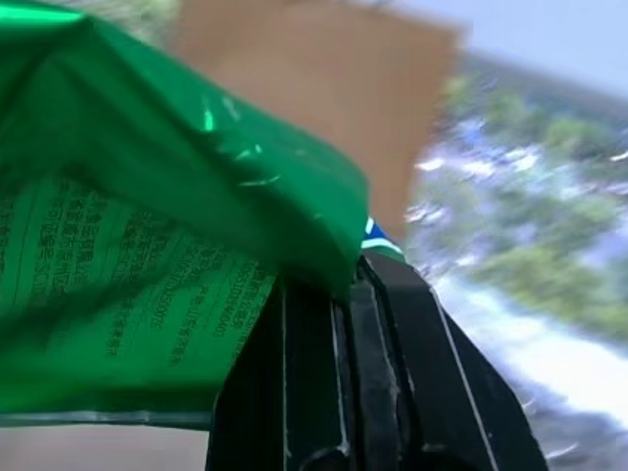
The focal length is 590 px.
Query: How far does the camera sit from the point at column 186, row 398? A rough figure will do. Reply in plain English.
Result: The range from the camera to the point at column 186, row 398 is 11 centimeters.
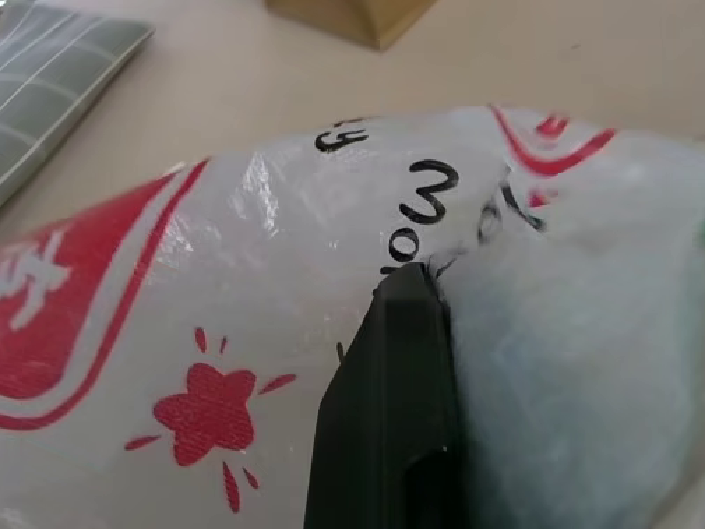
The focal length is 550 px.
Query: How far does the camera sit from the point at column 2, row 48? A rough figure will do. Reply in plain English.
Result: The range from the camera to the point at column 2, row 48 is 38 centimeters.
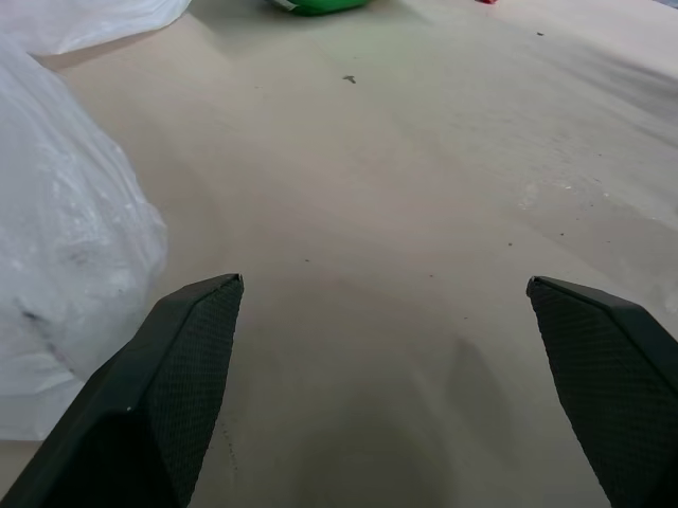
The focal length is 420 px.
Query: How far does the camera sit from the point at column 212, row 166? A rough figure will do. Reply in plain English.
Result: The range from the camera to the point at column 212, row 166 is 16 centimeters.
